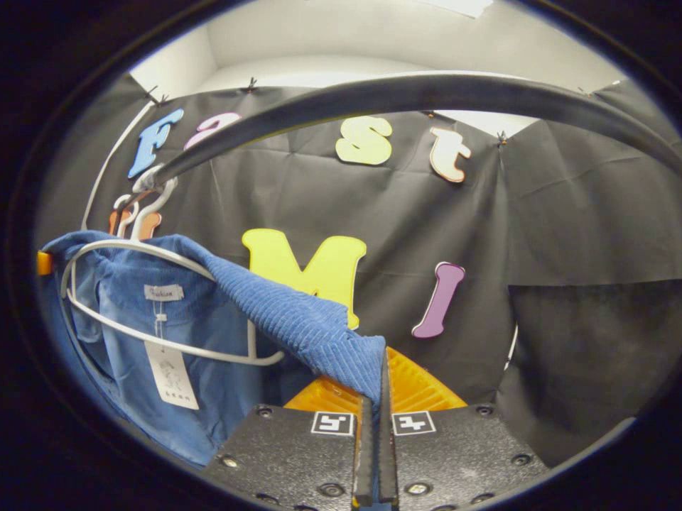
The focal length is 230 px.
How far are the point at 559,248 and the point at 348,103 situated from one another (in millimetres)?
802

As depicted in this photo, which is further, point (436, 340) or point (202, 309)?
point (436, 340)

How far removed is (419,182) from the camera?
0.712 m

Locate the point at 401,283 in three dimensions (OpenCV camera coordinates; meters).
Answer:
(0.177, 0.094, 0.648)

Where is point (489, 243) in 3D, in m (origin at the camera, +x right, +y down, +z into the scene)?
(0.560, -0.055, 0.741)

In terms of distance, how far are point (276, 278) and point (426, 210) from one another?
1.709 ft

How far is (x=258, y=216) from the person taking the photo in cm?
60.9

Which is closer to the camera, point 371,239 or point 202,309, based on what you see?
point 202,309

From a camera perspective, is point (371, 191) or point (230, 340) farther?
point (371, 191)

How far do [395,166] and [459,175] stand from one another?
274 millimetres

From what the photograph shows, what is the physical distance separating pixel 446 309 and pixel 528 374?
0.469 meters

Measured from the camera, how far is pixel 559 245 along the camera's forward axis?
0.481m

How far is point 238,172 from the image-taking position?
0.619 m

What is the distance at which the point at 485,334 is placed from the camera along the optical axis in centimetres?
67.1

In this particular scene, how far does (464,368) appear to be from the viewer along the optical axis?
641 mm

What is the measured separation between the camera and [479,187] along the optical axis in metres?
0.773

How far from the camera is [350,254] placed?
0.620m
